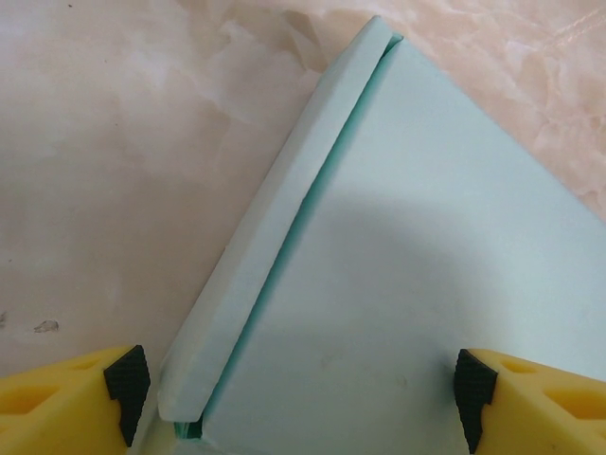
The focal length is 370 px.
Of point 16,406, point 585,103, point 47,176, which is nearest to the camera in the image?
point 16,406

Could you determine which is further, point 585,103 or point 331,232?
point 585,103

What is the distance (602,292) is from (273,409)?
120 mm

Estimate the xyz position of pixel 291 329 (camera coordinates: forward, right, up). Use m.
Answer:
(0.082, -0.001, -0.022)

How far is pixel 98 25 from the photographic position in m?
0.103

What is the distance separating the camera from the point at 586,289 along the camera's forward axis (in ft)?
0.403

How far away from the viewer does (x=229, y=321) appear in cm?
7.8

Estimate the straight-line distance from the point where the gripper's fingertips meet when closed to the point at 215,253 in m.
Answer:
0.041

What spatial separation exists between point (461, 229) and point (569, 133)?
131 millimetres

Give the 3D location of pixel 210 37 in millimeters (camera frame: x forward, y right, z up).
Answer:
(115, -27, 60)

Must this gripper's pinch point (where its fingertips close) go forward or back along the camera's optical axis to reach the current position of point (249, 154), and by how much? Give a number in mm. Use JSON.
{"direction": "forward", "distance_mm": 24}

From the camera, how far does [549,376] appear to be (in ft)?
0.243

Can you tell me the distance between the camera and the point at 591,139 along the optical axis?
191 millimetres

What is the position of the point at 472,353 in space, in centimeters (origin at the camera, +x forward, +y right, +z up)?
(8.7, 4.1, -2.9)

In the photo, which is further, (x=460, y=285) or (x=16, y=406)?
(x=460, y=285)

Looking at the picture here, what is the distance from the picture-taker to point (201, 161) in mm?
112

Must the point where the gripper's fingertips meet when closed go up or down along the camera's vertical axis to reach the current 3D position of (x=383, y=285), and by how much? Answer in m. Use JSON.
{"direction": "up", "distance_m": 0.021}

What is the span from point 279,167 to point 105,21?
64mm

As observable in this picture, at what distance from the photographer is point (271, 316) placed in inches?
3.17

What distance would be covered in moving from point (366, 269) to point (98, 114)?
8.3cm

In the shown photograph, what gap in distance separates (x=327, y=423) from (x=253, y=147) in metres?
0.081

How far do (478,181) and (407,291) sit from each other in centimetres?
4.1

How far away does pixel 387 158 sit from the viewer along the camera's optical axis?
96 millimetres

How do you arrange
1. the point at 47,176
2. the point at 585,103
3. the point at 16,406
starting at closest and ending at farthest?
the point at 16,406 < the point at 47,176 < the point at 585,103

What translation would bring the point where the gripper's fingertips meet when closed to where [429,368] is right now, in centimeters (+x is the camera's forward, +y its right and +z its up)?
(0.2, 3.4, -0.1)

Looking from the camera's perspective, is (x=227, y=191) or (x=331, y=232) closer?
(x=331, y=232)

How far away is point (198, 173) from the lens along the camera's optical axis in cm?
11.1
